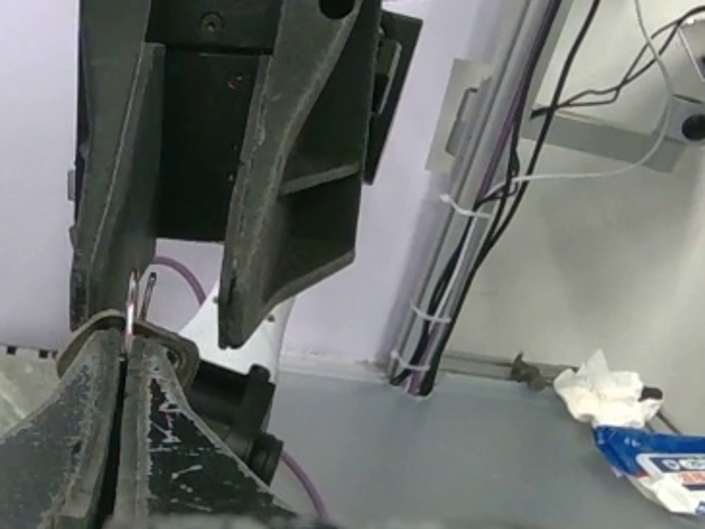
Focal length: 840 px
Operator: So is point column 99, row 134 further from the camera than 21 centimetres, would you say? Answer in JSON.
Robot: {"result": false}
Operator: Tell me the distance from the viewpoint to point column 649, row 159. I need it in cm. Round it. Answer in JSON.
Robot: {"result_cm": 85}
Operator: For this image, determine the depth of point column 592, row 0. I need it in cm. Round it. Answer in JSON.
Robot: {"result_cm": 79}
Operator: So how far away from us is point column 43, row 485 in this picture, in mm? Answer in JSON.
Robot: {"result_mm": 77}
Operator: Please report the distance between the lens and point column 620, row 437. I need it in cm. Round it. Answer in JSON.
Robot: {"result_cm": 84}
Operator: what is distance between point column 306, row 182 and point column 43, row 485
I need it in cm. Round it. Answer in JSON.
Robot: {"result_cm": 12}
